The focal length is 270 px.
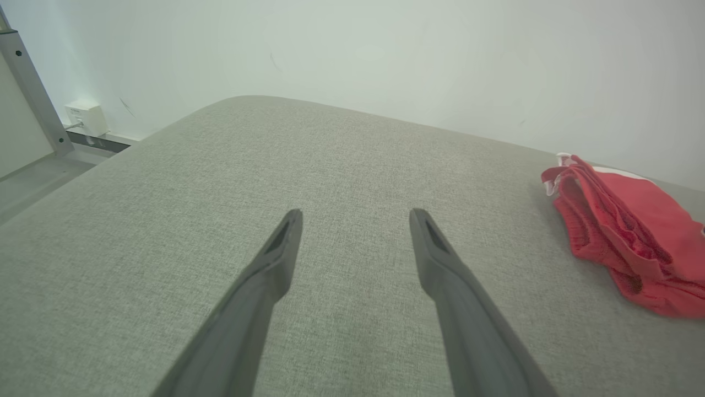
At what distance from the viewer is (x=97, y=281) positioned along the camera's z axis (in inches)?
6.77

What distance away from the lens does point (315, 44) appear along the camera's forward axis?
1.873 ft

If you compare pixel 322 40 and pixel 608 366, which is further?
pixel 322 40

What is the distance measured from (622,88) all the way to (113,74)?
122.5cm

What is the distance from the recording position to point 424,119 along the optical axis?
626 mm

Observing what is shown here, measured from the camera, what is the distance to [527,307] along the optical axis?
191mm

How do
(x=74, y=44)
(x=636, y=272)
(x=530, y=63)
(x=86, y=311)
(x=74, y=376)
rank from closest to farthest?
1. (x=74, y=376)
2. (x=86, y=311)
3. (x=636, y=272)
4. (x=530, y=63)
5. (x=74, y=44)

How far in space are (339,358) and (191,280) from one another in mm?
113

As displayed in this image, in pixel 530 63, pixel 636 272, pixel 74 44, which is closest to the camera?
pixel 636 272

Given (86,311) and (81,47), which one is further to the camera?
(81,47)

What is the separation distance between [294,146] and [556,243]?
0.290 metres

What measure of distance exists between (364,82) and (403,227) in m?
0.479

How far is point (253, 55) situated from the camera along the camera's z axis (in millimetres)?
603

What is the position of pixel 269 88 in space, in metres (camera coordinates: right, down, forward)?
(-0.203, -0.295, 0.640)

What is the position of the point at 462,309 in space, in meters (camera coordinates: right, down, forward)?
(0.028, 0.025, 0.066)

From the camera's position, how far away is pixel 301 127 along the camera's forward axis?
0.361 metres

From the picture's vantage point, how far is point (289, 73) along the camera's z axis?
2.015 ft

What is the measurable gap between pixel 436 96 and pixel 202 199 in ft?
1.776

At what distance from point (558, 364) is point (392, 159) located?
23.7cm

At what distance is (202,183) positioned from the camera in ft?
0.826

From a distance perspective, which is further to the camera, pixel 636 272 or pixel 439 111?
pixel 439 111

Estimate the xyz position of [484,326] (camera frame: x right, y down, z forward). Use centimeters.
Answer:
(3.1, 2.7, 6.1)

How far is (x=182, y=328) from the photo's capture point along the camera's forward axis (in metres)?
0.158
